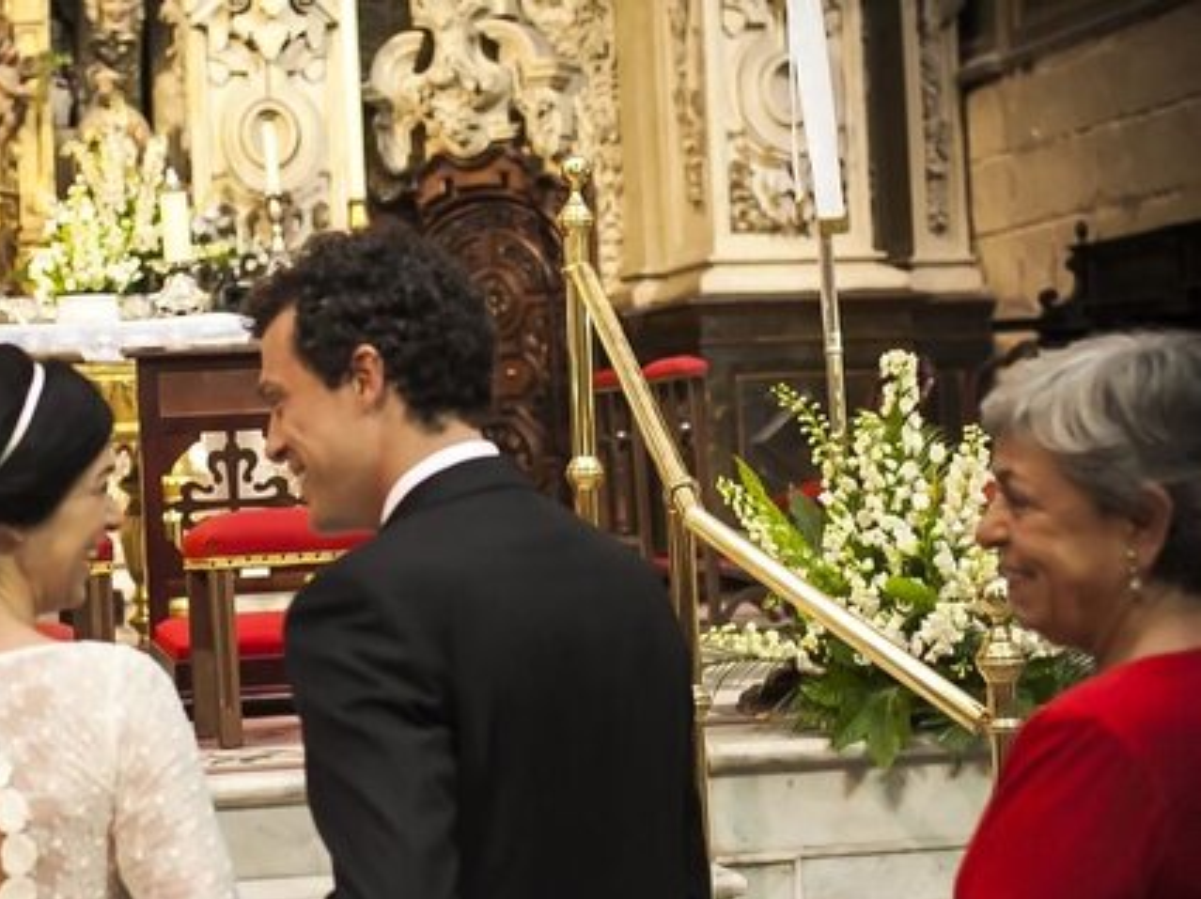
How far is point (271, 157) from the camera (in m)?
10.047
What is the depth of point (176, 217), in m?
10.023
